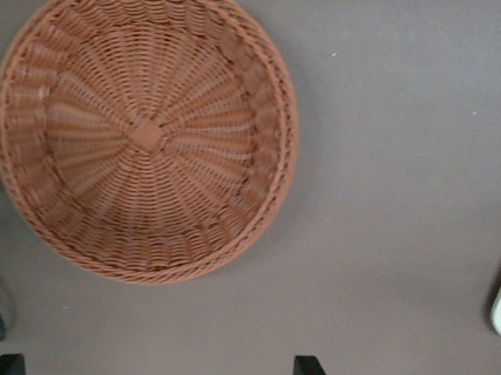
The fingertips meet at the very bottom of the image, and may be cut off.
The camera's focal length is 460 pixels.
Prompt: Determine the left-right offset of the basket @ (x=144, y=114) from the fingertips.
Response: Probably 1.5in to the left.

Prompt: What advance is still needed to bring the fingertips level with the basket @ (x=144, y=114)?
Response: About 12.6in along the axis.

